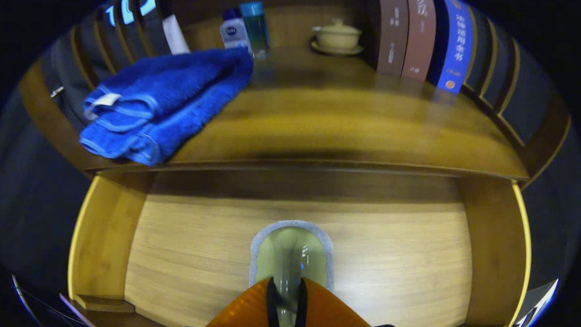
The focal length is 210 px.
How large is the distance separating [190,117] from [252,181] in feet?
0.438

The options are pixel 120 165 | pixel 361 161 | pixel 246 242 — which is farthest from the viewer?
pixel 246 242

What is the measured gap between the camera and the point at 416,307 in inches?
5.49

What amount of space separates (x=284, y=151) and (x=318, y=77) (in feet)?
0.454

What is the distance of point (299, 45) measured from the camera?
34.2 cm

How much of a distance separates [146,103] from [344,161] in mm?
168

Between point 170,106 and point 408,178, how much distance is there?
28.6cm

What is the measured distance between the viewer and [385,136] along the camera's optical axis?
0.483 feet

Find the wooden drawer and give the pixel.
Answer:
(100, 240)

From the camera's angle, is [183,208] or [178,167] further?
[183,208]

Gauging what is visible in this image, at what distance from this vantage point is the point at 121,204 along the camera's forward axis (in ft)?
0.692

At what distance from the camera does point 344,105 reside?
0.178 meters

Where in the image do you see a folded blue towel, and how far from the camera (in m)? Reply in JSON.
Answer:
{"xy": [163, 107], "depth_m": 0.139}

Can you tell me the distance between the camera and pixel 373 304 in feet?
0.495

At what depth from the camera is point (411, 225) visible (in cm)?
20.4

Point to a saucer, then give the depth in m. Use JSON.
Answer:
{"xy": [337, 51], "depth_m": 0.280}

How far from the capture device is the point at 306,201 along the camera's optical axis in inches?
9.36

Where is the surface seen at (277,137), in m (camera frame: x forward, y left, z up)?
(0.154, 0.010, 0.023)

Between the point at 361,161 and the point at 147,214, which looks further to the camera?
the point at 147,214

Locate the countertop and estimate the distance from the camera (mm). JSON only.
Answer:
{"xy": [335, 125], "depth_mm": 159}

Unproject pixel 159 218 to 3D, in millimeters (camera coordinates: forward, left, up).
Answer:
(241, 186, -80)
